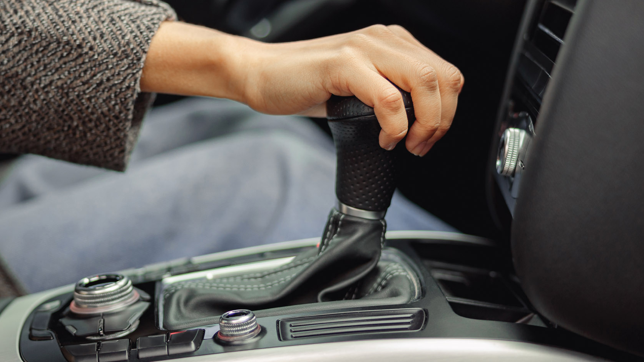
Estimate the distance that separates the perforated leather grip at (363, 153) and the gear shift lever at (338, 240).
64 mm.
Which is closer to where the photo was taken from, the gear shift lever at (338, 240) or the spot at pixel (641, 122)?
The spot at pixel (641, 122).
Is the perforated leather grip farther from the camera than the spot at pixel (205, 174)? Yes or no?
No.
